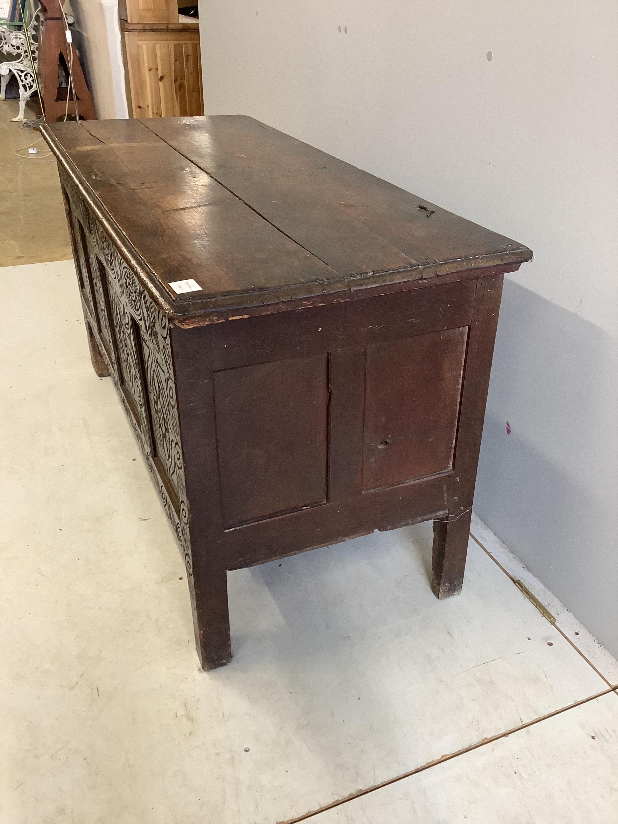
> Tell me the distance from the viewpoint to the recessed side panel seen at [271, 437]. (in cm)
Approximately 186.9 cm.
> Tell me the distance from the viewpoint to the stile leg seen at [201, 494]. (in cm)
Approximately 185.4 cm.
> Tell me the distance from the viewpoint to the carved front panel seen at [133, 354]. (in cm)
Approximately 219.2 cm.
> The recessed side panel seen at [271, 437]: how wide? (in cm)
Roughly 19.4 cm.
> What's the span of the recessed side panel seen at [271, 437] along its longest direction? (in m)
Estimated 0.280 m.
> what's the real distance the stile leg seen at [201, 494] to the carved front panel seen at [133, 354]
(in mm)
Around 463 mm.
